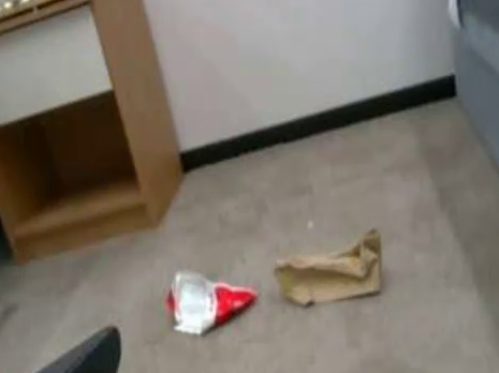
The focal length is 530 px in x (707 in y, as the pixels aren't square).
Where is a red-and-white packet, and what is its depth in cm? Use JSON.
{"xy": [202, 303], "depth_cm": 91.8}
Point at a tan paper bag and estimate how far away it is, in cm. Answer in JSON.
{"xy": [309, 280], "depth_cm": 88.9}
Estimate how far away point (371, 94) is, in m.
1.51
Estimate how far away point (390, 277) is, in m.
0.89
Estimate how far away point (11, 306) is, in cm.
118.5
